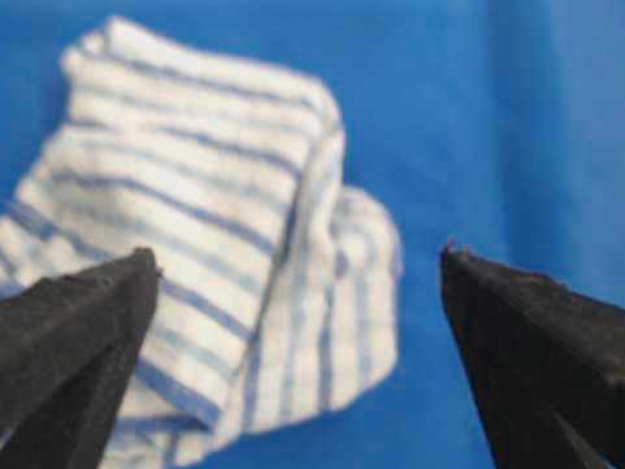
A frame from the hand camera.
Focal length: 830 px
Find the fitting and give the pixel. Fitting not visible
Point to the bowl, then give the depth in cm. Bowl not found
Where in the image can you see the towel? (212, 231)
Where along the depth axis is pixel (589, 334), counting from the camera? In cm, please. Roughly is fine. Approx. 11 centimetres
